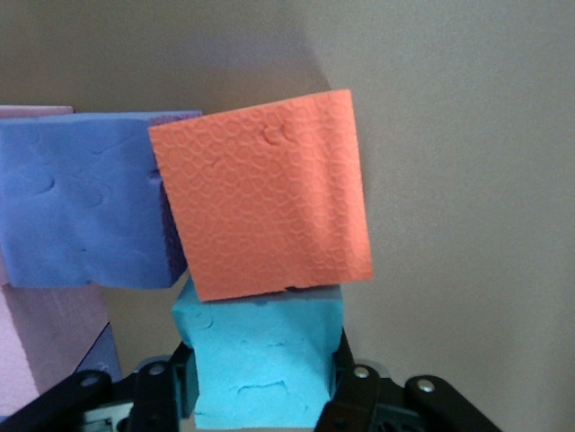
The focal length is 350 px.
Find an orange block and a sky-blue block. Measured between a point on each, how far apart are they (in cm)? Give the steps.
Orange block: at (262, 179), depth ≈ 10.3 cm
Sky-blue block: at (264, 348), depth ≈ 12.5 cm
Difference in the image plane ≈ 5.8 cm
Depth difference = 12.5 - 10.3 = 2.2 cm
Total distance = √(difference in the image plane² + depth difference²) = √(5.8² + 2.2²) = 6.2 cm
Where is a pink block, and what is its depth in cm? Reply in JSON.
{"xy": [50, 326], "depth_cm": 14.6}
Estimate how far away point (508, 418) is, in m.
0.202
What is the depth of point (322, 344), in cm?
12.6
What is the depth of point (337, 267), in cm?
11.0
